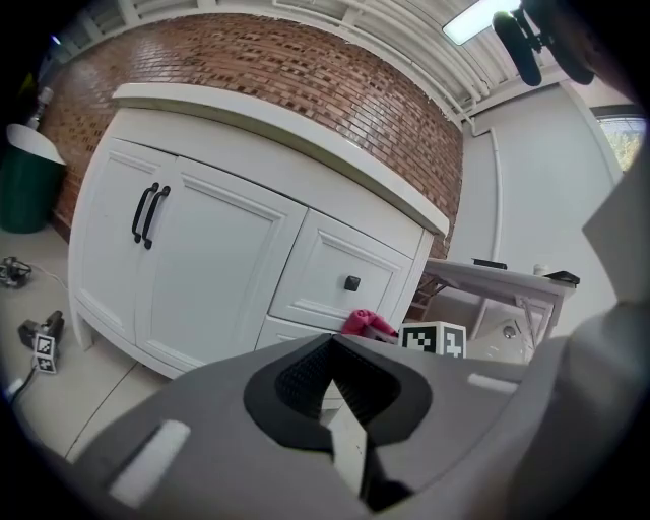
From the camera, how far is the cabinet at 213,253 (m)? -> 0.25 meters
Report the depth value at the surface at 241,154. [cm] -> 24 centimeters
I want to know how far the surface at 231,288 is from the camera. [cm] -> 27 centimeters
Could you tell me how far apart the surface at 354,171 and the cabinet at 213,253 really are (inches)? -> 12 inches
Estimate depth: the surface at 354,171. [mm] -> 279 millimeters
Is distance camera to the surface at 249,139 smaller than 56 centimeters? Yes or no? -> yes
